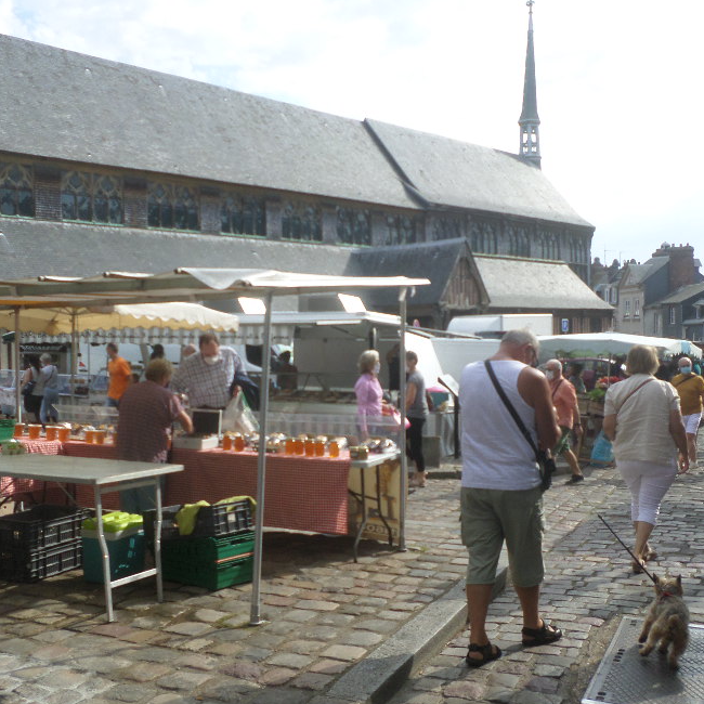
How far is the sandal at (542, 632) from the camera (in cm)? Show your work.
Edges: (521, 640), (562, 633)
Real span ≈ 23.5 cm
Span in the image = √((562 − 521)² + (640 − 633)²) = 42 px
Focal length ≈ 800 px
Distance = focal length × real span ÷ span in the image = 800 × 23.5 ÷ 42 = 447.6 cm
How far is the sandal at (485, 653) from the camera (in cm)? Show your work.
Edges: (466, 655), (501, 655)
Real span ≈ 18.1 cm
Span in the image = 501 − 466 = 35 px
Distance = focal length × real span ÷ span in the image = 800 × 18.1 ÷ 35 = 413.7 cm
